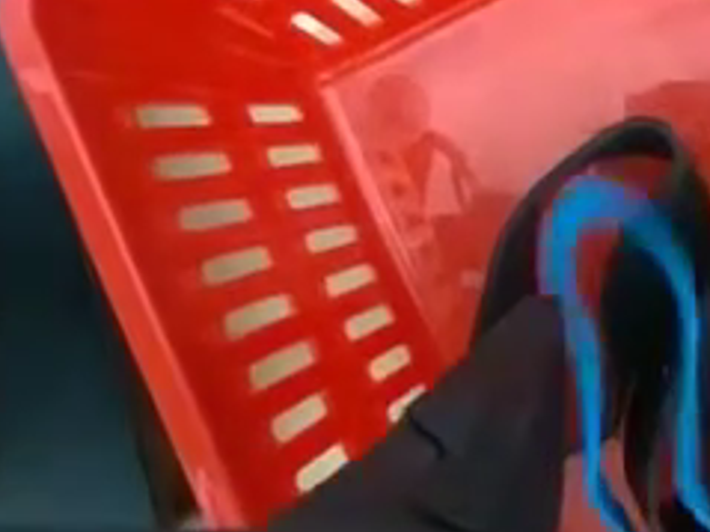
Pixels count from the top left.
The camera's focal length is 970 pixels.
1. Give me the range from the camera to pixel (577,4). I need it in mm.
147 mm
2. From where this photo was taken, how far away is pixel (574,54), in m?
0.149 m
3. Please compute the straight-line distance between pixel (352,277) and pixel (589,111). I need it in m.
0.046 m
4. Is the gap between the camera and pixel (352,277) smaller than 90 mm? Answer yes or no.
no
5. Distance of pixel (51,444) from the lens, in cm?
16.2 cm
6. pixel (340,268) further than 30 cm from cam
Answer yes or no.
no
